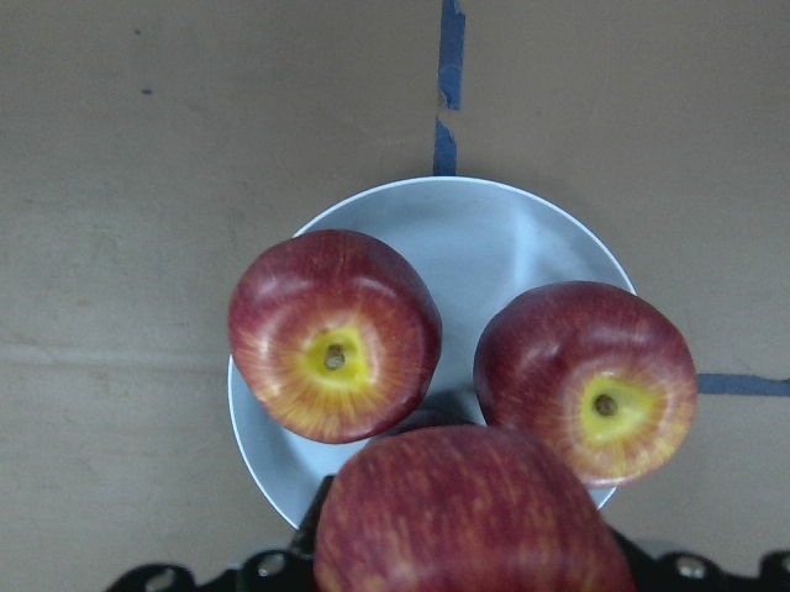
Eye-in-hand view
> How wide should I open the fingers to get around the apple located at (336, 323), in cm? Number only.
6.9
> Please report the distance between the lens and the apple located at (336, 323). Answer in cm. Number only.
18.9
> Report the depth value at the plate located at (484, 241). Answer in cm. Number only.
24.8
